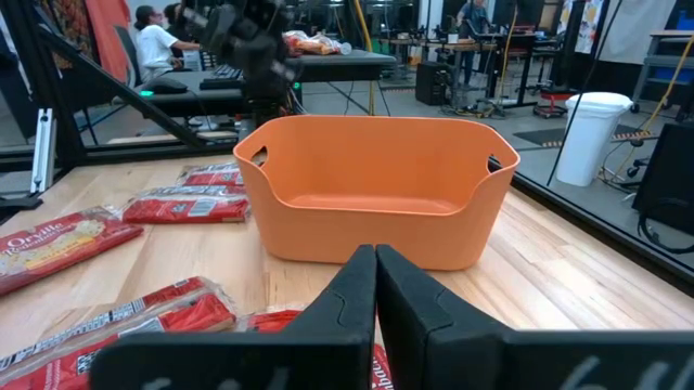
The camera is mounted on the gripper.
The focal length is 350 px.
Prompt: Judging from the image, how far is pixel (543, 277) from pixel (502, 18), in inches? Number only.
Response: 155.0

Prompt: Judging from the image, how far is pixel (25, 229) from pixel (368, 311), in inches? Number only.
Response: 22.4

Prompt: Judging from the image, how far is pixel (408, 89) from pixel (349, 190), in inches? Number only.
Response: 174.2

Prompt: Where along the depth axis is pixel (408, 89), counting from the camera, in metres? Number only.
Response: 4.621

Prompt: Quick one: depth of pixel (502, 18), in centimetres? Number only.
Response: 352.0

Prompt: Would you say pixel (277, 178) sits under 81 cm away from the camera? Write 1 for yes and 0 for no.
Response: 1

